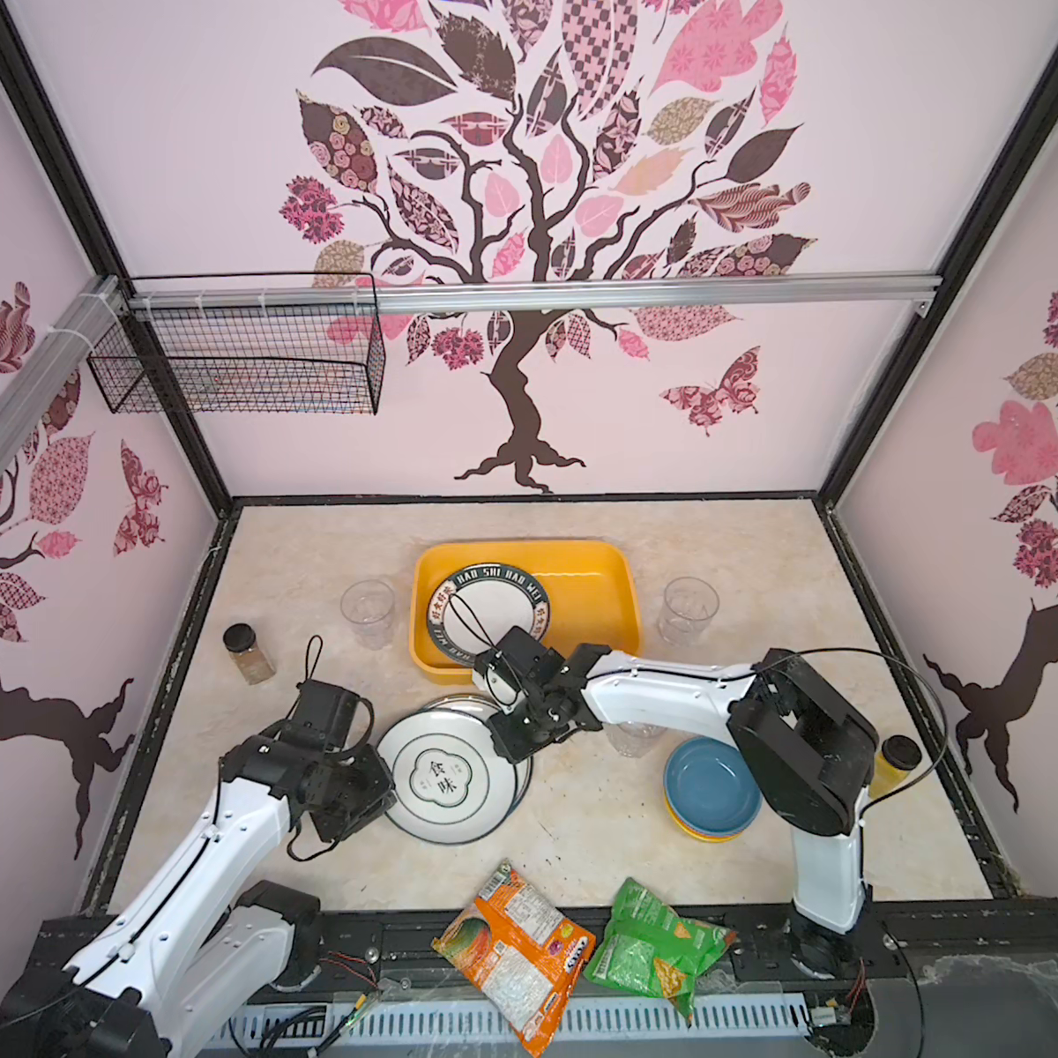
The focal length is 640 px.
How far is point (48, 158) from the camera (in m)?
0.78
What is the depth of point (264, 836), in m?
0.54
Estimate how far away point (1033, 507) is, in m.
0.81
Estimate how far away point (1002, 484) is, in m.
0.85
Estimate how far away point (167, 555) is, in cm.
107.7
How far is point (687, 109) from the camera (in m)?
0.78
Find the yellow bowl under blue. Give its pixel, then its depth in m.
(707, 838), 0.797 m
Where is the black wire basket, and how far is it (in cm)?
(295, 360), 80.9 cm
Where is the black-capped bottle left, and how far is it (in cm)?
(252, 664), 94.5 cm
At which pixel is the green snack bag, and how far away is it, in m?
(648, 948), 0.714 m
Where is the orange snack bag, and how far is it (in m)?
(517, 953), 0.735 m
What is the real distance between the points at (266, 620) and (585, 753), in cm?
56.9
